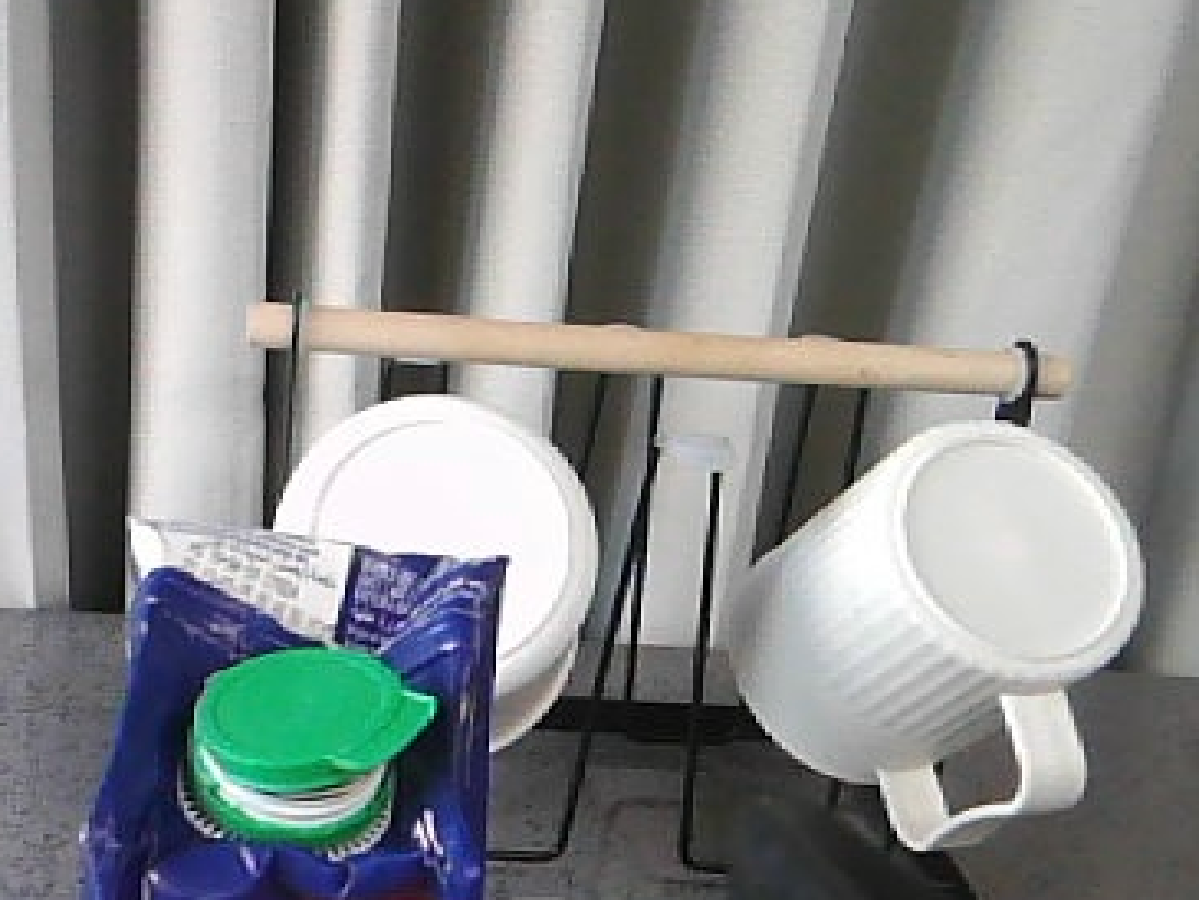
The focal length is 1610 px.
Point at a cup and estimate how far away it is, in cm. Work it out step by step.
Location: (937, 609)
Opposite edges: (813, 767), (1123, 512)
Size in pixels = √((1123 − 813)² + (767 − 512)²) = 401 px
Physical size ≈ 11.4 cm
Distance = focal length × physical size / size in pixels = 1610 × 11.4 / 401 = 45.8 cm
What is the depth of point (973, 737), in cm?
44.7
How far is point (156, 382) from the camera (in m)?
0.630
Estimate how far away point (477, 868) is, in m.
0.223
